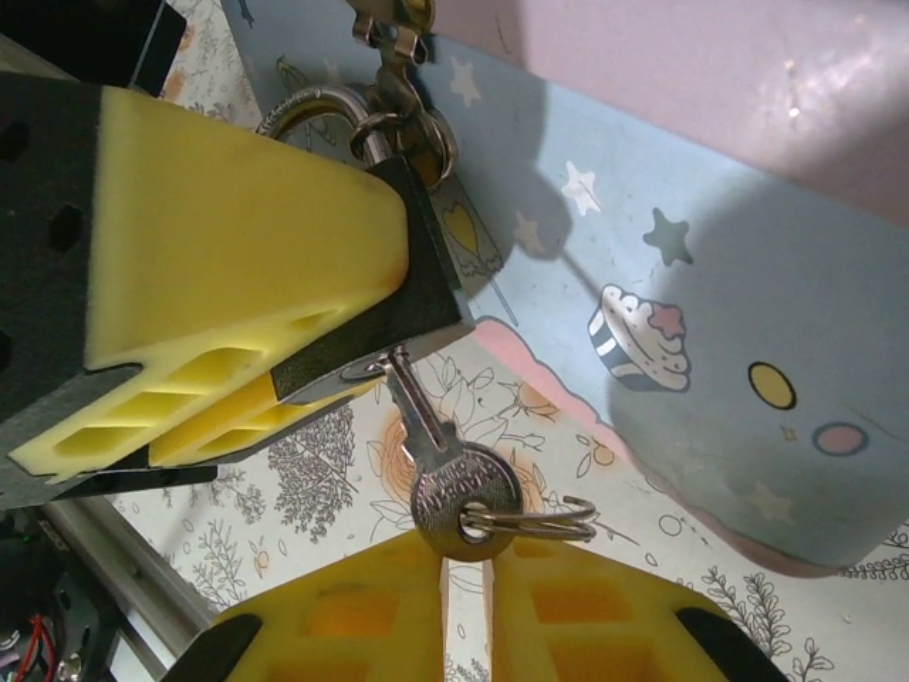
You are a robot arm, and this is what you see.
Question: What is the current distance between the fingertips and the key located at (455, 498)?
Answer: It's 2.0 cm.

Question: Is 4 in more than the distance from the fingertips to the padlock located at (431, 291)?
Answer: Yes

